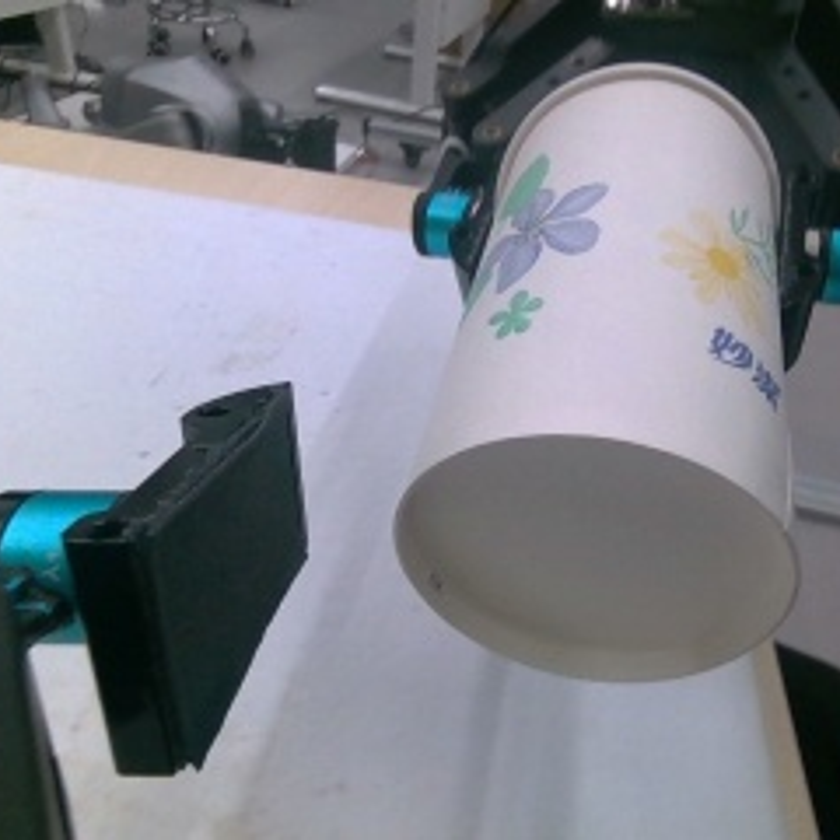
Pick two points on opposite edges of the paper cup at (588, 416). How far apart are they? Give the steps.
Physical span ≈ 10.8 cm
Edges: (572, 81), (602, 676)
Apparent span = √((602 - 572)² + (676 - 81)²) = 596 px
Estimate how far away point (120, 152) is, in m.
0.516
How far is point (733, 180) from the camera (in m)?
0.126
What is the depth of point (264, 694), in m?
0.215
